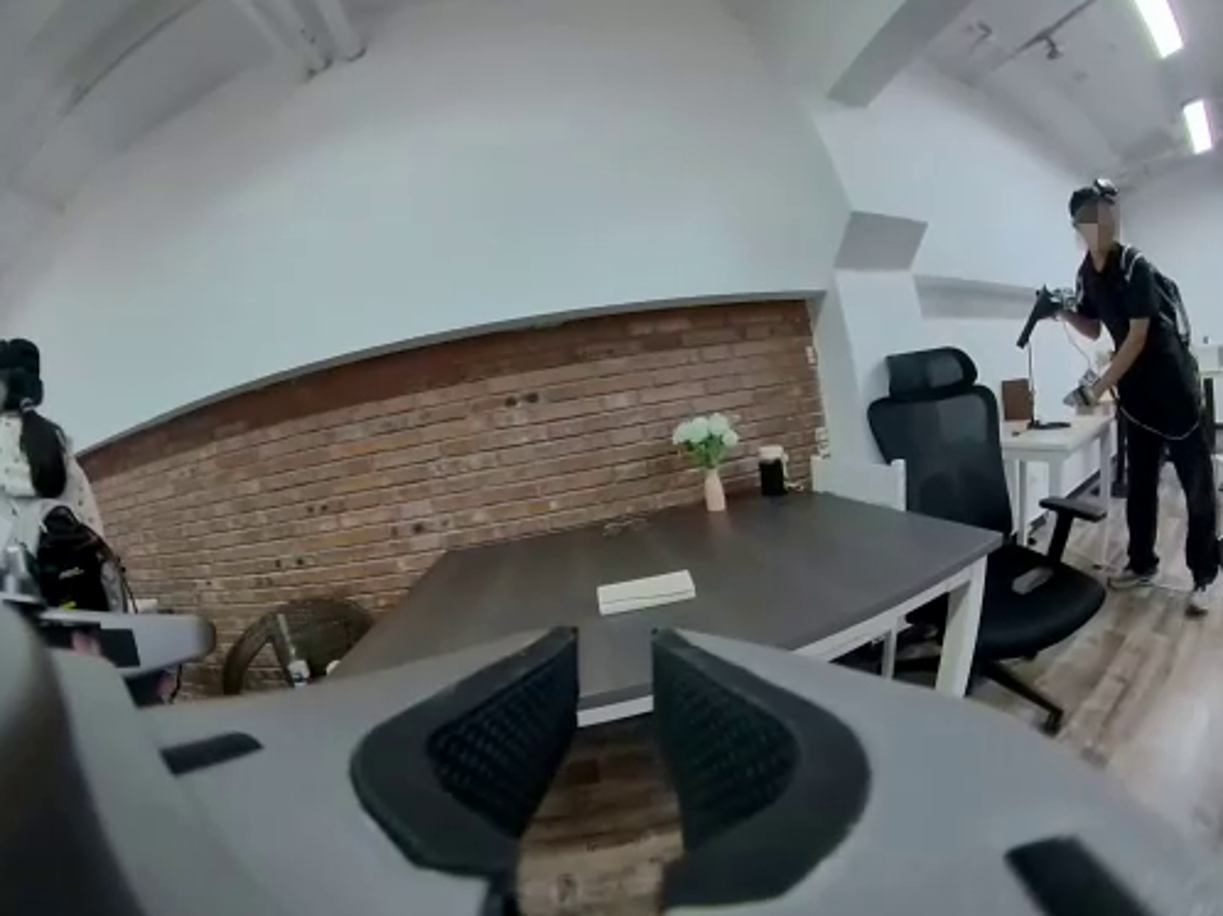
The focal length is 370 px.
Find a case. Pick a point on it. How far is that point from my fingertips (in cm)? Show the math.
Where the fingertips would meet: at (590, 620), depth ~ 10.7 cm
Case: at (644, 590), depth ~ 60.4 cm
Forward = object depth - fingertip depth = 60.4 - 10.7 = 49.7 cm
Right of the fingertips ~ 6.0 cm
Down from the fingertips ~ 19.2 cm
Total distance = sqrt(forward**2 + right**2 + down**2) = sqrt(49.7**2 + 6.0**2 + 19.2**2) = 53.6 cm
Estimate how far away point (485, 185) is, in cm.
98.7
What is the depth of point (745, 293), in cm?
110.7
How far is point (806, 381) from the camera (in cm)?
128.4
